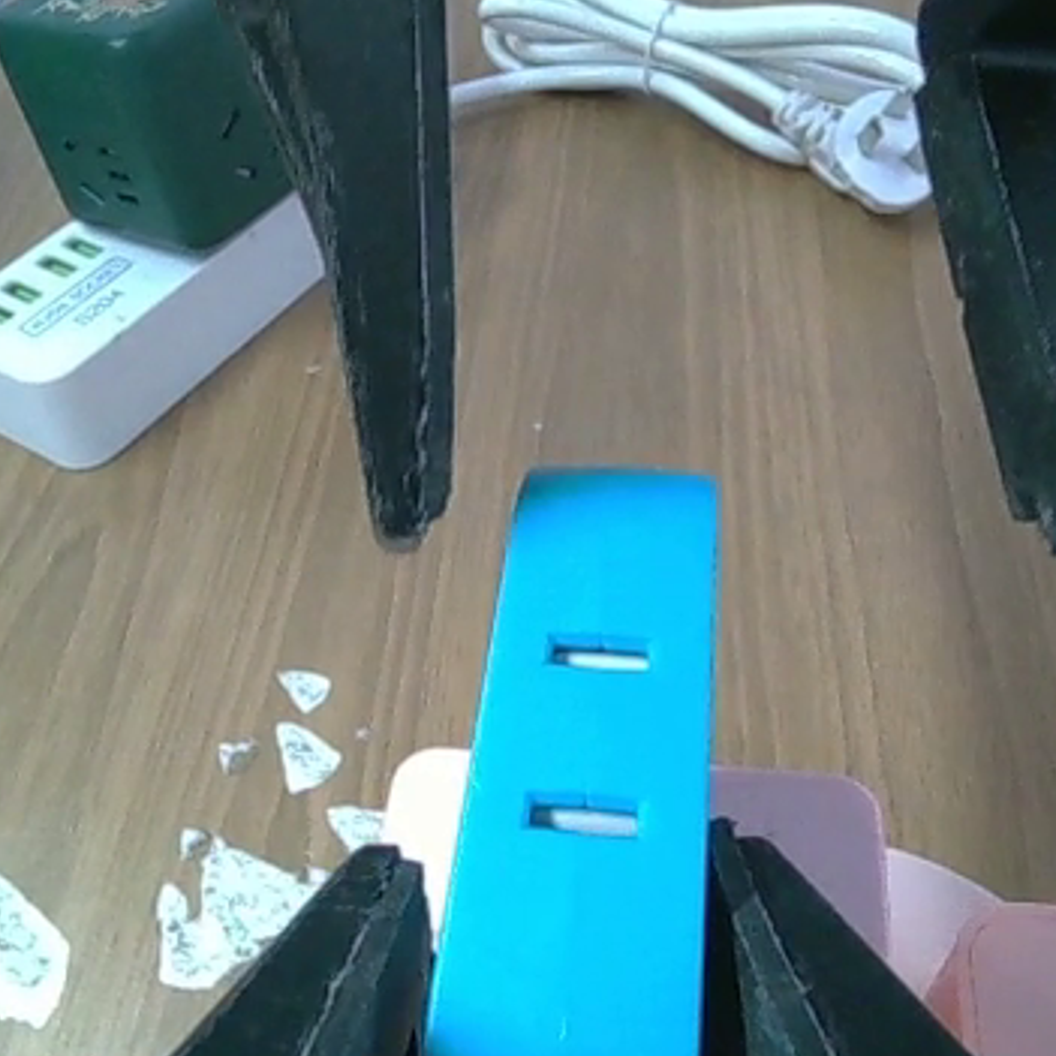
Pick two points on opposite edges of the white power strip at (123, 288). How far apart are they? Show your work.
Physical size ≈ 5.9 cm
Endpoints: (76, 220), (194, 390)
Apparent size = √((194 - 76)² + (390 - 220)²) = 207 px
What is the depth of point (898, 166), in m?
0.341
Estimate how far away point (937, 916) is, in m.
0.215
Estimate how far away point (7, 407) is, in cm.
29.9
